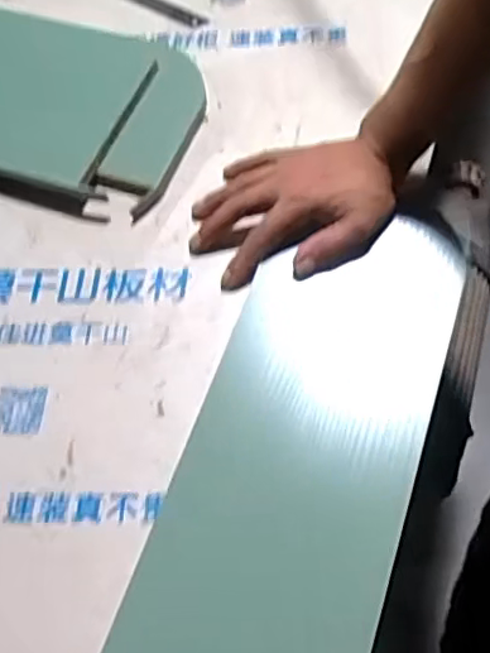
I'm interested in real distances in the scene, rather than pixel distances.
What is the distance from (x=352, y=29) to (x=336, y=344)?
38.7 centimetres

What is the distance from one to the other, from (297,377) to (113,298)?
1.390 feet

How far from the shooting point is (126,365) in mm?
518

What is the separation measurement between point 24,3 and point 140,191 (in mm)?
292

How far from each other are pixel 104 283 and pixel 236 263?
10.5cm

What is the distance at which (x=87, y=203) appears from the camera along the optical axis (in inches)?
22.91

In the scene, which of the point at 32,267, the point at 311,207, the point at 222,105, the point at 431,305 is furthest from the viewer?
the point at 431,305

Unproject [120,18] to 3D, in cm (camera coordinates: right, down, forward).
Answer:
(-12.1, -30.2, 69.3)

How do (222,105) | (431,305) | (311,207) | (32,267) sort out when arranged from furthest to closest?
(431,305) > (222,105) > (32,267) > (311,207)

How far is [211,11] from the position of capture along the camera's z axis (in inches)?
26.37

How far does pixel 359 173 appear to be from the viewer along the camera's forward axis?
0.499 meters

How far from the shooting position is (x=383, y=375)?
0.939 meters

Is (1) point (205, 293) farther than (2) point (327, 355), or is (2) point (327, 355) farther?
(2) point (327, 355)

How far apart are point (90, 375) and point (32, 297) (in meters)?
0.086

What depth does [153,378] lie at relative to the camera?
513 millimetres

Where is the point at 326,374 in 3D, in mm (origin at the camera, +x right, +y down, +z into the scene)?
(108, 61, 934)

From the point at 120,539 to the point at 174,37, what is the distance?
17.58 inches

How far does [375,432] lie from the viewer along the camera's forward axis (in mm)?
948

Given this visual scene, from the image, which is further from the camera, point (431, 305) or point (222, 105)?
point (431, 305)

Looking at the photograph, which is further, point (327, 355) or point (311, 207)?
point (327, 355)

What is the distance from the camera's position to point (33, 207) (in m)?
0.586

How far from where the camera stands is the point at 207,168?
1.928 ft

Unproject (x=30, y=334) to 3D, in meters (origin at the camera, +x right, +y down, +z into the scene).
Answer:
(-0.156, 0.004, 0.540)
